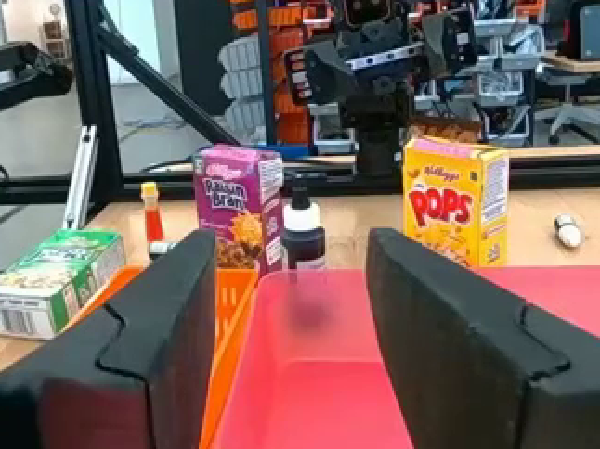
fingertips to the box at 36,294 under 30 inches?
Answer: Yes.
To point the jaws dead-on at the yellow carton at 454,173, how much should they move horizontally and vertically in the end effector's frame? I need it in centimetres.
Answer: Right 16.4 centimetres / down 12.8 centimetres.
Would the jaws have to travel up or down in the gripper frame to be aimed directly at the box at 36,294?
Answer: Down.
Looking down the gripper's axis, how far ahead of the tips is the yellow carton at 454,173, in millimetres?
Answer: ~342 millimetres.
